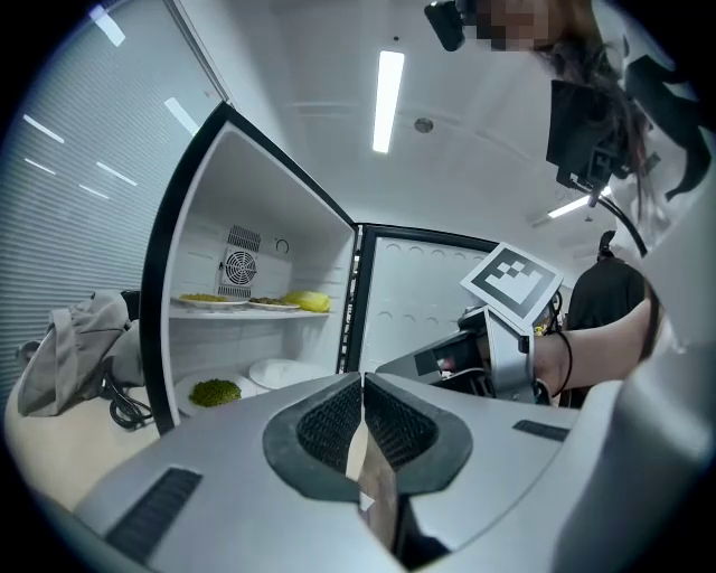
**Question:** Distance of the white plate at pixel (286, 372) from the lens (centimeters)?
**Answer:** 37.6

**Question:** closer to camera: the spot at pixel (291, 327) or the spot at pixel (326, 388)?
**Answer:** spot at pixel (326, 388)

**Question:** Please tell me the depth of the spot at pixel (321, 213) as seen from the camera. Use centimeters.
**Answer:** 35.7

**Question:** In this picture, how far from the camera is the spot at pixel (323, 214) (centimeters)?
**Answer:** 36.2

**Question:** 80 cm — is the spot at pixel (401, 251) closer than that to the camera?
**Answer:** yes

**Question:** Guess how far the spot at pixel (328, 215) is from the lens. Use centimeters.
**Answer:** 36.6

